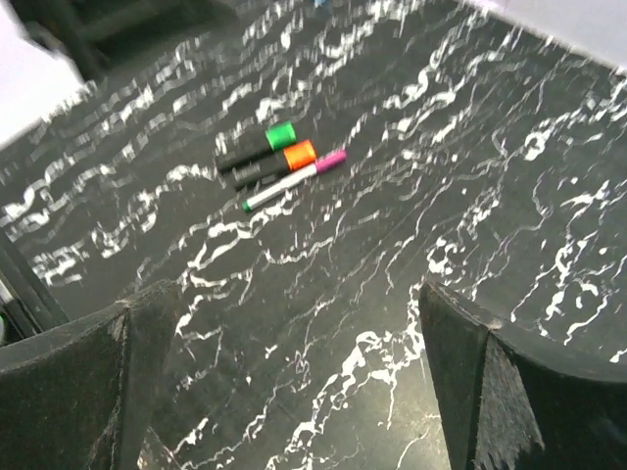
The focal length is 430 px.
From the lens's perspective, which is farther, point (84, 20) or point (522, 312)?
point (522, 312)

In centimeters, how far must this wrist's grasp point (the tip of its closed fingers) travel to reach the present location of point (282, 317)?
30.3

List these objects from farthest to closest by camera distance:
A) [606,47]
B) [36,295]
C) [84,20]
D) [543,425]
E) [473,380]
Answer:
[606,47] > [36,295] > [84,20] > [473,380] > [543,425]

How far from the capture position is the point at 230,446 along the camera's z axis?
1.282 ft

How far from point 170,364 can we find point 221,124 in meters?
0.320

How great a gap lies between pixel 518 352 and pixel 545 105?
55.6 cm

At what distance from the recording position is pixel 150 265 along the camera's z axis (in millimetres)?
492

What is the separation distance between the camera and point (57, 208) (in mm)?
549

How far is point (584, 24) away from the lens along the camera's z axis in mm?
553

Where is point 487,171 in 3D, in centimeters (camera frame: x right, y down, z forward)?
(20.6, -7.5, 49.9)

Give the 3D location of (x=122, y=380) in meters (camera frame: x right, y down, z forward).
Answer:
(-0.048, 0.036, 0.106)

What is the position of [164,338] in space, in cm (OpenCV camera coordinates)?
(-4.8, 3.3, 13.6)

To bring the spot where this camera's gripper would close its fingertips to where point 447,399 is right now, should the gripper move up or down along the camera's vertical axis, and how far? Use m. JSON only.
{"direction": "down", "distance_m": 0.027}

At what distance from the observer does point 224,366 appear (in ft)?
1.401

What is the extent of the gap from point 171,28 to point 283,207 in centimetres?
30.9

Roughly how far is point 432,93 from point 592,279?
30.1 cm

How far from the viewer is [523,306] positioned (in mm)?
419

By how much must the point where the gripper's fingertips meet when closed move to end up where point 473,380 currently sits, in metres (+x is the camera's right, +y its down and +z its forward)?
(0.043, 0.015, -0.051)

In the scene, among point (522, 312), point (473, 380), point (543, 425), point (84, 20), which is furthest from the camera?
point (522, 312)

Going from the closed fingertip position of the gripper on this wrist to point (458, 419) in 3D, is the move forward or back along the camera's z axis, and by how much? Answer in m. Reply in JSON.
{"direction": "back", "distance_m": 0.040}

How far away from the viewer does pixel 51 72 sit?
63.5 cm

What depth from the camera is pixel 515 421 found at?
0.255 feet

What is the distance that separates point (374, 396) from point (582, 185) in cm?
33.4

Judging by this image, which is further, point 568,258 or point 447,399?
point 568,258

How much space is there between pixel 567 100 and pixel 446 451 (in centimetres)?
45.2

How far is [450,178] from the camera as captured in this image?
50.0cm

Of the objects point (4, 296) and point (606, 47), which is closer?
point (4, 296)
